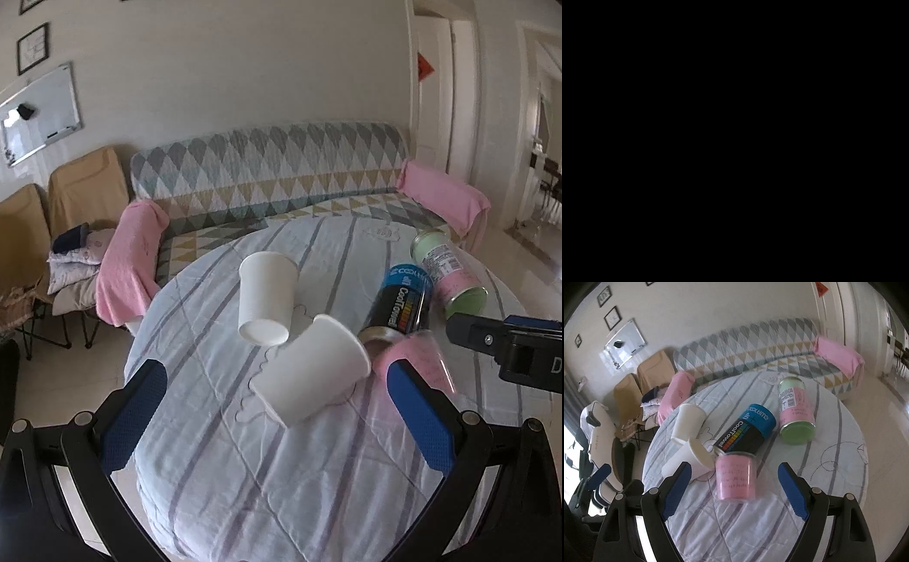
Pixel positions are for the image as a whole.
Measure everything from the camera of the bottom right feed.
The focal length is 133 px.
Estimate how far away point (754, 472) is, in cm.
18.0
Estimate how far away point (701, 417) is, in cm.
30.4
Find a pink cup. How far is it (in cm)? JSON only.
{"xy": [735, 479], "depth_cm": 16.8}
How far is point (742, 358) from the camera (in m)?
1.15
